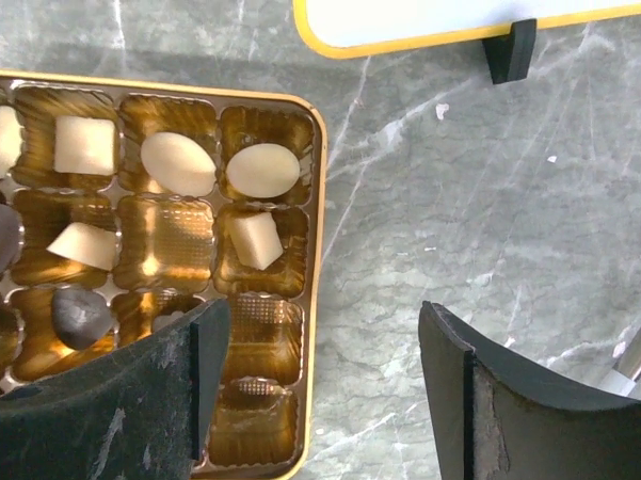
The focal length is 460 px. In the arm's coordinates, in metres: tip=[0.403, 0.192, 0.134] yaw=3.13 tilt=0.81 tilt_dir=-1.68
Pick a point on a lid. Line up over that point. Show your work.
Lid: at (348, 27)
Going straight down, the gripper lands at: (316, 285)
Error right in the picture ≈ 0.018 m
Error up in the picture ≈ 0.124 m
Picture right, in the arm's axes = (cos(yaw), sin(yaw)) = (cos(3.13), sin(3.13)) = (-1.000, 0.012)
Picture up, in the arm's axes = (-sin(yaw), cos(yaw)) = (-0.012, -1.000)
Move = error right × picture right + error up × picture up = 0.018 × (-1.000, 0.012) + 0.124 × (-0.012, -1.000) = (-0.019, -0.124) m
Goal = tip + move = (0.403, 0.192) + (-0.019, -0.124) = (0.384, 0.068) m
Length of the move = √((-0.019)² + (-0.124)²) = 0.125 m
Lined up before moving (within 0.02 m)? 0.125 ≥ 0.02, so no
